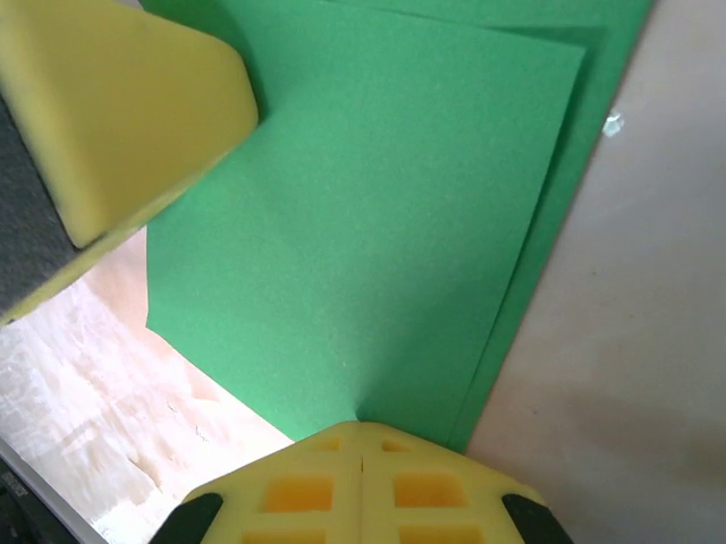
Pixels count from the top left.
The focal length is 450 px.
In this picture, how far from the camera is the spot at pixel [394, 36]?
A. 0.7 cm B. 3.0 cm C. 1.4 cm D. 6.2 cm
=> D
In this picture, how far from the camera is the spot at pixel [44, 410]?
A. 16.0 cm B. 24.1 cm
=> B
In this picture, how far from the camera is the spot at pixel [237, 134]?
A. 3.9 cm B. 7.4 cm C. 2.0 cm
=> B
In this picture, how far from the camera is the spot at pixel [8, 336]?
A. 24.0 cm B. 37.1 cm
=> A
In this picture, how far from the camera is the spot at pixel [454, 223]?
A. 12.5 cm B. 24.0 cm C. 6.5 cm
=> C
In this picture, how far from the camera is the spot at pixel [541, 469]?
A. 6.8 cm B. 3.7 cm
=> A
